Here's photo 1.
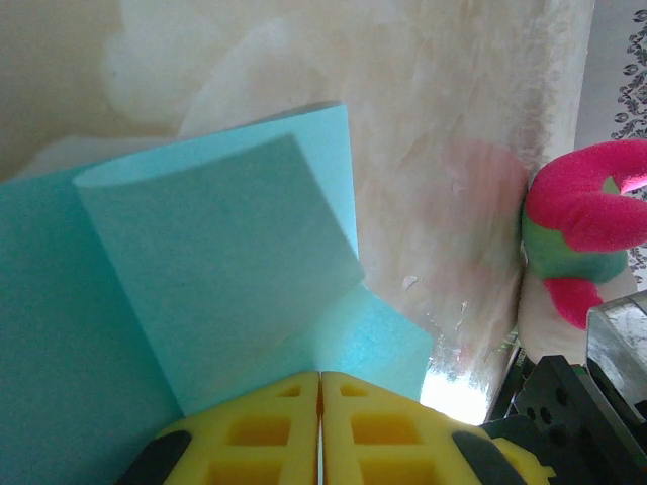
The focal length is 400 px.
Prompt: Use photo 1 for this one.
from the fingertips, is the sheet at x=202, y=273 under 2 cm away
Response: no

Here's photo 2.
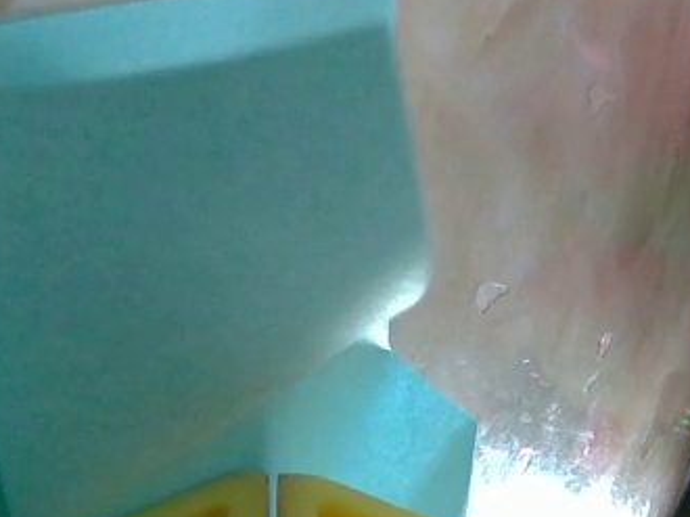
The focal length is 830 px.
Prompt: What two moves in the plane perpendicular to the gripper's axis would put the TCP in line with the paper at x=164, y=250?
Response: left: 1.0 cm / up: 3.5 cm

